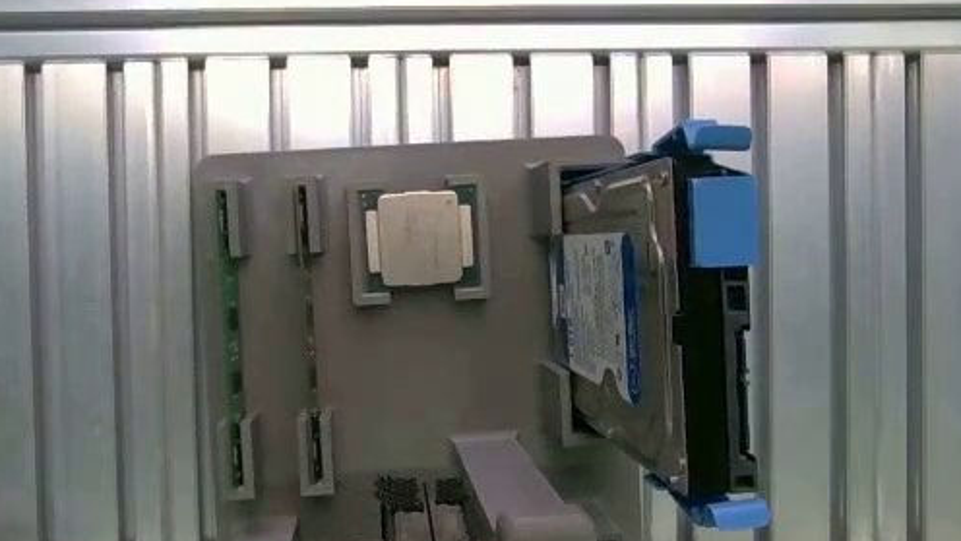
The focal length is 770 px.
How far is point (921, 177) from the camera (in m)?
0.386
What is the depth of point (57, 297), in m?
0.372
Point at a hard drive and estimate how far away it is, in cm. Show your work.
Position in the image: (653, 253)
Endpoints: (654, 158), (654, 474)
Apparent size = 474 - 158 = 316 px
Real size ≈ 10.1 cm
Depth = focal length · real size / apparent size = 770 · 10.1 / 316 = 24.6 cm
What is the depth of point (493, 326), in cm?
37.0
